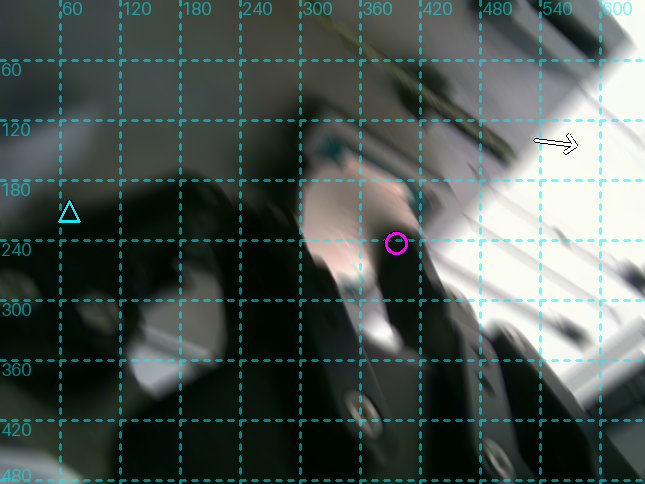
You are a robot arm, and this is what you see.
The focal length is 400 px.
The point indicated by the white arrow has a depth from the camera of 15.8 centimetres.
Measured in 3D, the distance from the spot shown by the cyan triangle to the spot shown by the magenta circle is 13.1 centimetres.
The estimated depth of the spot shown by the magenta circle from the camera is 15.1 centimetres.
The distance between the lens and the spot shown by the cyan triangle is 15.9 centimetres.
